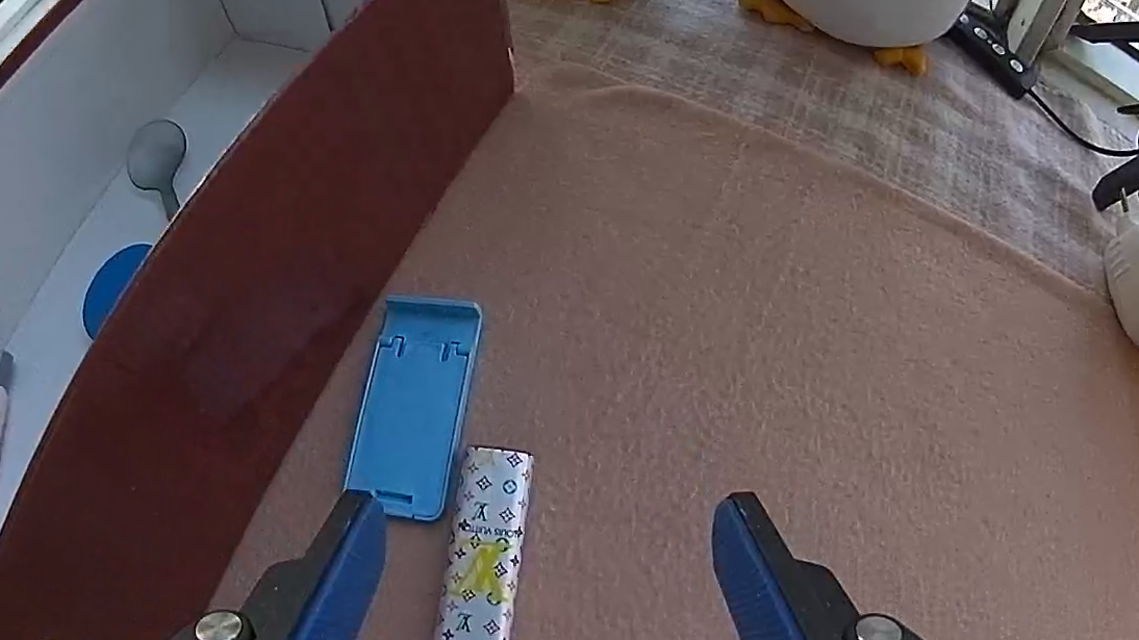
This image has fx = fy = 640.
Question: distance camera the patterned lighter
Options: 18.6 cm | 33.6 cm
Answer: 18.6 cm

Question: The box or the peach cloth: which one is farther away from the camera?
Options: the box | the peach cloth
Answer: the peach cloth

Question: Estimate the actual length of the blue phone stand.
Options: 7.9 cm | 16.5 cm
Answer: 7.9 cm

